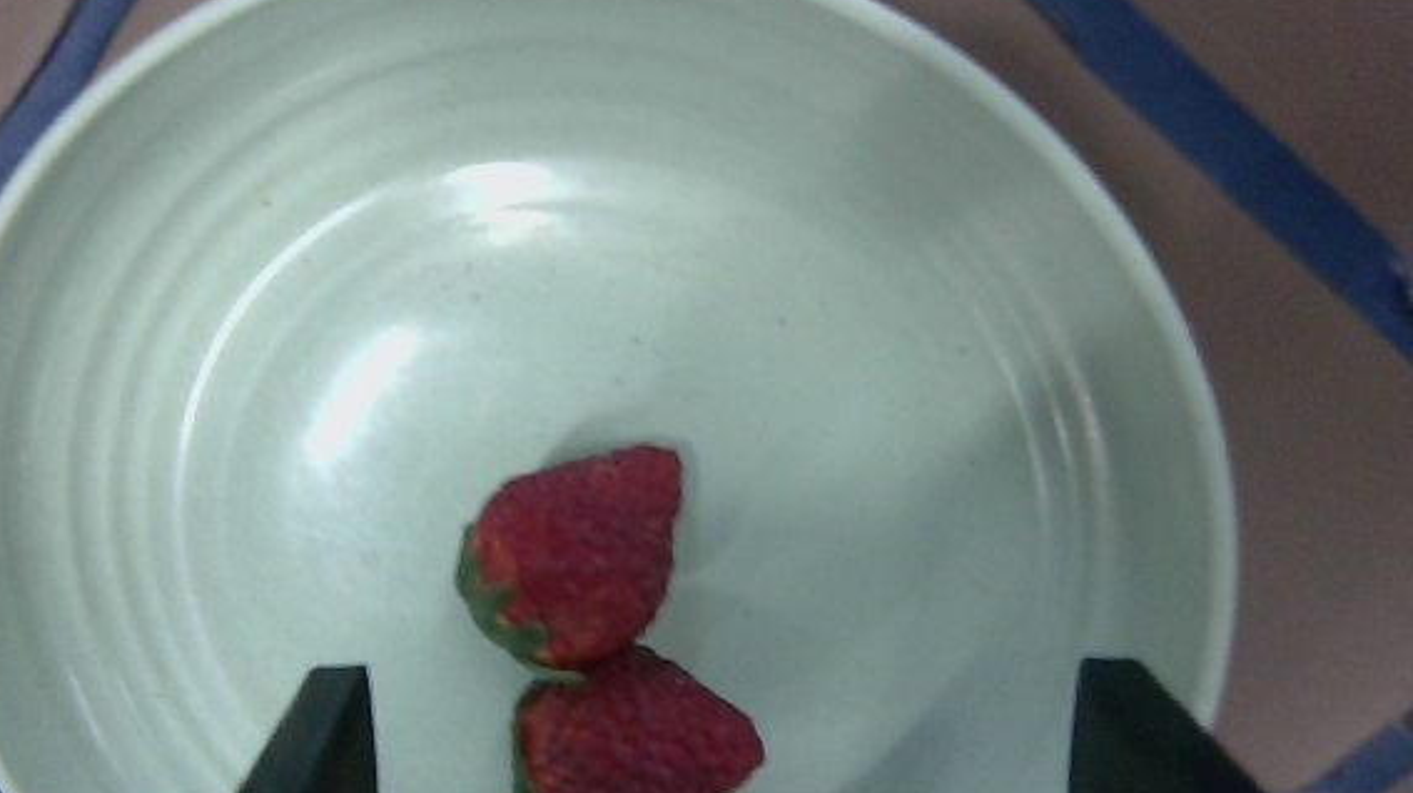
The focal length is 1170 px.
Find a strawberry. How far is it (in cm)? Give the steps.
Pixel: (629, 746)
Opposite edges: (518, 790), (734, 708)
Span in pixels = √((734 - 518)² + (790 - 708)²) = 231 px
Physical span ≈ 3.6 cm
Depth = focal length × physical span / span in pixels = 1170 × 3.6 / 231 = 18.2 cm
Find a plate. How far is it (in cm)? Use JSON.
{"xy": [457, 208], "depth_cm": 17.4}
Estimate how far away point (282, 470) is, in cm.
19.3
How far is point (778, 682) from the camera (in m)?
0.191
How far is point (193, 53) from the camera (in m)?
0.158
